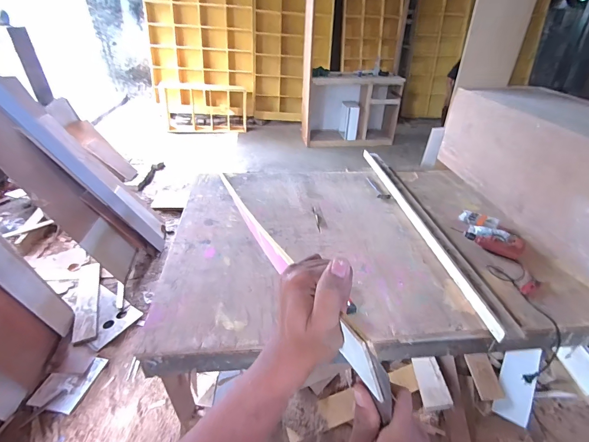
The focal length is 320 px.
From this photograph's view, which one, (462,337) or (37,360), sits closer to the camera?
(462,337)

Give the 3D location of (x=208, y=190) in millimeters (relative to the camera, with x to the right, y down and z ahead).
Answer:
(-502, -176, 1849)

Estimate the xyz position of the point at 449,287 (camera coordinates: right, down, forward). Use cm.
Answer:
(61.6, 26.5, 126.3)

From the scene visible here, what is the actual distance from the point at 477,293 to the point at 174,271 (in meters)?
1.147

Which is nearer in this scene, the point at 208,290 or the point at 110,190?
the point at 208,290

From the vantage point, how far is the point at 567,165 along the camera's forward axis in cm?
136.6

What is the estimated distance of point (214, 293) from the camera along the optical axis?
120.3 cm

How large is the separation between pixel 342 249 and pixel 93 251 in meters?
1.883

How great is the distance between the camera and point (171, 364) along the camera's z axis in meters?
1.007

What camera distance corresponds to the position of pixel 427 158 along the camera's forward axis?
2538 millimetres

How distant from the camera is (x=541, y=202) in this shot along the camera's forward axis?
1.483 m

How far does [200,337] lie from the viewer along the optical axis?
39.66 inches

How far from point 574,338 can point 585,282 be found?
284mm

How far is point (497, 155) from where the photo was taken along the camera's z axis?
5.944ft

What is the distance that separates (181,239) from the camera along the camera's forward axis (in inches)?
56.06

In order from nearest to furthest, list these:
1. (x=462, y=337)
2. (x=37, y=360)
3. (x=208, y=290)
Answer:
(x=462, y=337) < (x=208, y=290) < (x=37, y=360)

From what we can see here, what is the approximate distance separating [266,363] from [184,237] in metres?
1.217

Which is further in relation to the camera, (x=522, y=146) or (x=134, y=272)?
(x=134, y=272)

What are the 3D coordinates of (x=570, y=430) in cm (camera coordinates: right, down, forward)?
(135.6, 102.6, 155.6)

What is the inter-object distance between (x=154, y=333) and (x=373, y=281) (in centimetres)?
79.1

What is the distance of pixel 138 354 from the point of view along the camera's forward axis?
97.6 cm

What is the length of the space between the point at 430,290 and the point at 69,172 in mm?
2513

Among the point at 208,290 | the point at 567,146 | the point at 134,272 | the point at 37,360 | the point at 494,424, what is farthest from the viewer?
the point at 134,272
